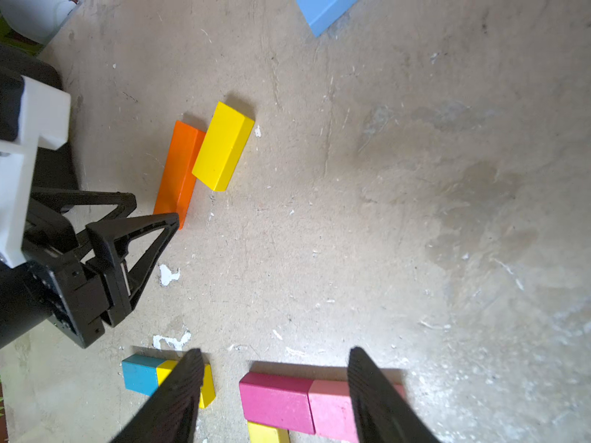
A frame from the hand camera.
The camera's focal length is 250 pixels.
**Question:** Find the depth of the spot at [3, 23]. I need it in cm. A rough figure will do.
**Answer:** Roughly 32 centimetres

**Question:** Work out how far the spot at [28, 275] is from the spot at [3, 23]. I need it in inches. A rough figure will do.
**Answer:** Roughly 17 inches

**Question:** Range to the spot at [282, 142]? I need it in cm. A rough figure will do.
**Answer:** Roughly 19 centimetres

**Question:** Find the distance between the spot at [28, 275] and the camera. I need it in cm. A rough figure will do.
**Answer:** Roughly 13 centimetres

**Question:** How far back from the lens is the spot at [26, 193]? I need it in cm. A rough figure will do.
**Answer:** Roughly 11 centimetres

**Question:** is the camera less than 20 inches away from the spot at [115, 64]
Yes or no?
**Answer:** Yes

